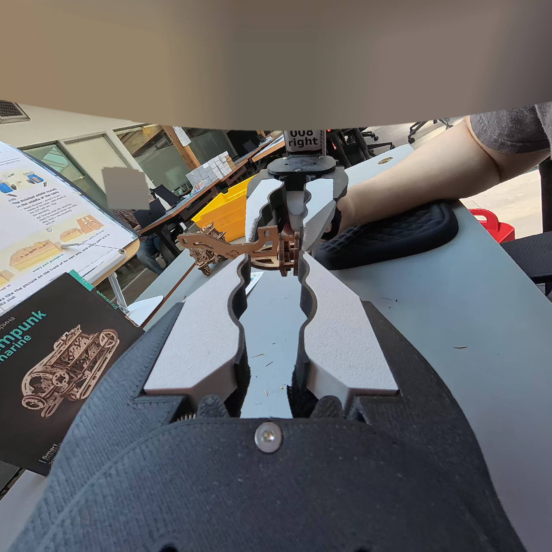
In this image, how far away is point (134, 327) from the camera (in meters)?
0.392

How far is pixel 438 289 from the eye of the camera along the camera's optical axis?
0.227m

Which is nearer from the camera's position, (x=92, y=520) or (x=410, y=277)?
(x=92, y=520)

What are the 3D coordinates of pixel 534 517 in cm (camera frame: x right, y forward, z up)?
(12.1, 10.9, -11.4)

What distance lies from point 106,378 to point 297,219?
0.216 m

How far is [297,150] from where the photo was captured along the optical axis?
0.261 m

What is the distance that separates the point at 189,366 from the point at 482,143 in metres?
0.396

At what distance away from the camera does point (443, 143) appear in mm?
309

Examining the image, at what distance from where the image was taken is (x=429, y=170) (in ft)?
0.997

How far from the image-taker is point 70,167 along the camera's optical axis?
3987mm

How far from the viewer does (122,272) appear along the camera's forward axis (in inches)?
178.33

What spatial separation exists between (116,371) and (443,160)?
0.395 metres

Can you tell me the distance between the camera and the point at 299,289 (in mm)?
334

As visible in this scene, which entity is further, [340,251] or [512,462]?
[340,251]

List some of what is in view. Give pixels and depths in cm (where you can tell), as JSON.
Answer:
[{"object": "instruction sheet", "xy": [44, 224], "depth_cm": 42.7}, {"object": "black kit box", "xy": [59, 373], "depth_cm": 30.2}, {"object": "grey table", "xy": [418, 298], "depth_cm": 23.0}, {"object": "partly built wooden model", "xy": [206, 254]}]

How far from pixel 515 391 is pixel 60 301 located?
477 mm

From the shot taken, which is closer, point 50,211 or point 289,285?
point 289,285

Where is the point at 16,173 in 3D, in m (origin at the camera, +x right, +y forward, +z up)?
(-0.483, 0.431, 0.191)
